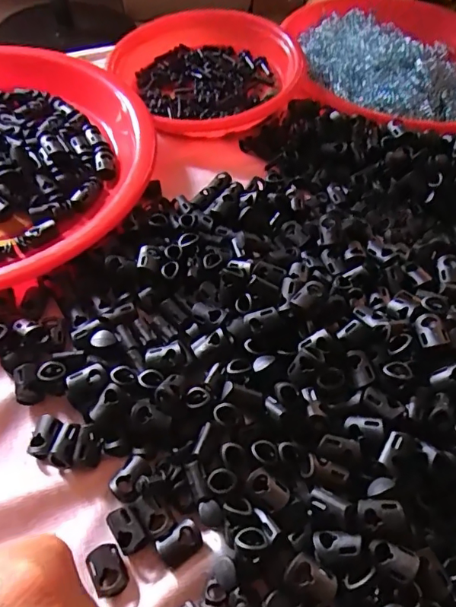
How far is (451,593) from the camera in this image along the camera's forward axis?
0.190 meters

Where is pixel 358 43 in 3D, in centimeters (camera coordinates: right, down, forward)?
(11.5, -22.9, 42.5)

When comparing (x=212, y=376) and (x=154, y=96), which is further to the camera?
(x=154, y=96)

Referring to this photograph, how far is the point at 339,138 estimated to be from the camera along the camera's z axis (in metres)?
0.364

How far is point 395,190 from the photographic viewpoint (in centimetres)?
34.1

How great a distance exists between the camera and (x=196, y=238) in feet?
0.972

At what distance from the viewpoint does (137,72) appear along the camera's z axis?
16.64 inches

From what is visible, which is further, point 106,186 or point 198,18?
point 198,18

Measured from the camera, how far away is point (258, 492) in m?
0.210

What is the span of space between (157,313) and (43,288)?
0.072m

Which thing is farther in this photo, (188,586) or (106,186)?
(106,186)

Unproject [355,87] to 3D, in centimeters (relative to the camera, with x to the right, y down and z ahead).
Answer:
(10.7, -18.0, 40.2)

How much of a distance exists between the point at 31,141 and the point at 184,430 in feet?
0.816

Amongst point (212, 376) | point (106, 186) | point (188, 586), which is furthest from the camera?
point (106, 186)

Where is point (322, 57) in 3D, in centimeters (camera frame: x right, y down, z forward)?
(8.4, -21.7, 42.6)

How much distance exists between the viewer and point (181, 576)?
0.667 feet

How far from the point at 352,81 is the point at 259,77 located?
0.261 ft

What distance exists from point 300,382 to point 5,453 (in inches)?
5.98

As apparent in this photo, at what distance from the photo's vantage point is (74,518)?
8.59 inches

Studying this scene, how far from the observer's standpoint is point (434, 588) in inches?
7.53

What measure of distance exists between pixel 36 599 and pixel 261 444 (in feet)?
0.380

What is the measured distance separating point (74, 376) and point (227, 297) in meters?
0.093

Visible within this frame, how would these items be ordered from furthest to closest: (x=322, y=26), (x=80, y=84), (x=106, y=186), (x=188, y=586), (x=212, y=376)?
(x=322, y=26) → (x=80, y=84) → (x=106, y=186) → (x=212, y=376) → (x=188, y=586)
